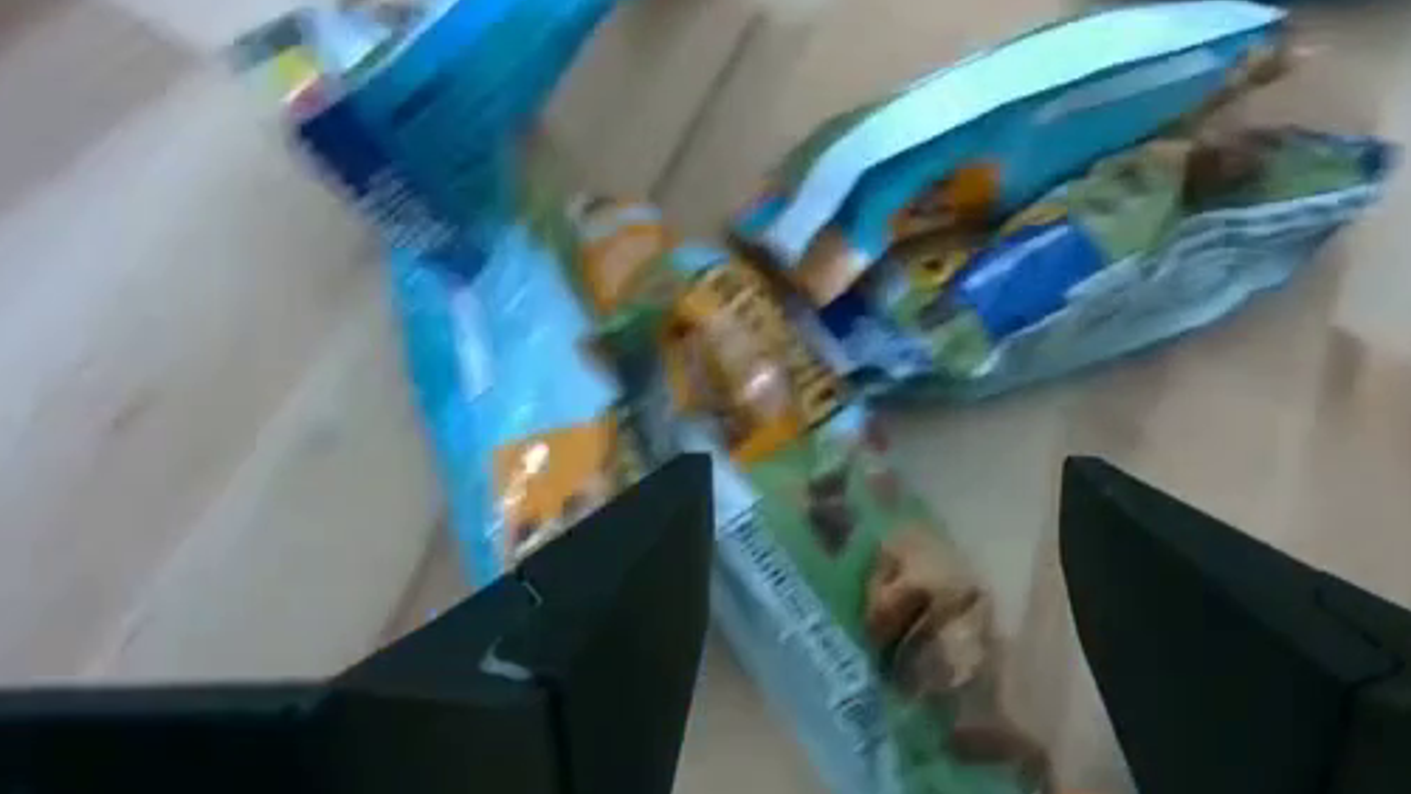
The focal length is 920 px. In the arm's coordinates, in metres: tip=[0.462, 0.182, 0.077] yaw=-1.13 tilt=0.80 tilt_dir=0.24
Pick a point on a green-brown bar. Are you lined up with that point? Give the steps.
Green-brown bar: at (866, 567)
Going straight down, the gripper lands at: (824, 553)
Gap right in the image ≈ 0.007 m
Gap up in the image ≈ -0.002 m
Image right, in the arm's axes = (cos(yaw), sin(yaw)) = (cos(-1.13), sin(-1.13)) = (0.427, -0.904)
Image up, in the arm's axes = (-sin(yaw), cos(yaw)) = (0.904, 0.427)
Move = gap right · image right + gap up · image up = 0.007 · (0.427, -0.904) + (-0.002) · (0.904, 0.427) = (0.001, -0.007) m
New position = tip + move = (0.462, 0.182) + (0.001, -0.007) = (0.463, 0.175) m
Length of the move = √(0.001² + (-0.007)²) = 0.007 m
Lined up (within 0.02 m)? 0.007 < 0.02, so yes
